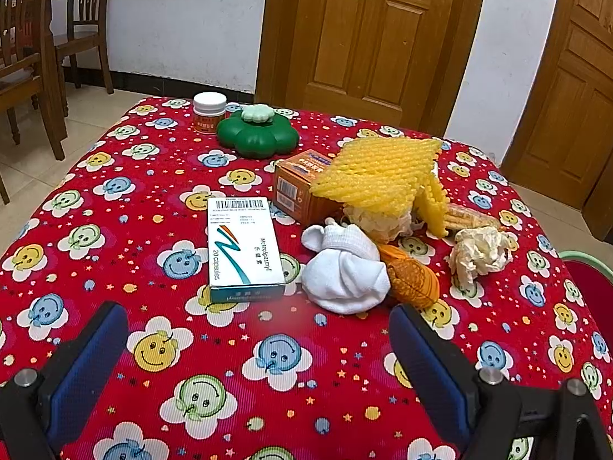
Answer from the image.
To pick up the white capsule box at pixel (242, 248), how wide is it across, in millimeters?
48 mm
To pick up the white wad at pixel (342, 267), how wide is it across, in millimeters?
56 mm
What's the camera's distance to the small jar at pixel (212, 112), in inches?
15.5 in
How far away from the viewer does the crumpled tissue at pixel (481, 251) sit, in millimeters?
229 mm
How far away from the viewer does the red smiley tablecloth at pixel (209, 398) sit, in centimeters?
16.7 cm
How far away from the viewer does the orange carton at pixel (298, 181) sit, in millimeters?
272 mm
